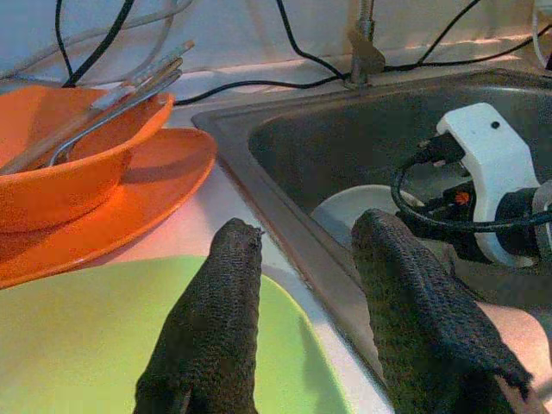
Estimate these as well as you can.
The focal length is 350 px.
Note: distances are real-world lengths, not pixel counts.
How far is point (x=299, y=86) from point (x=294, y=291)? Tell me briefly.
Roughly 15.4 inches.
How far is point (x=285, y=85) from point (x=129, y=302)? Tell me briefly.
Roughly 16.1 inches.
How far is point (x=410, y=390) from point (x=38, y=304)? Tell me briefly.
Roughly 6.2 inches.
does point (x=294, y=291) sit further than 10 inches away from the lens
no
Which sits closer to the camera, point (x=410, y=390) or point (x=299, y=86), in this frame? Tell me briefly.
Looks like point (x=410, y=390).
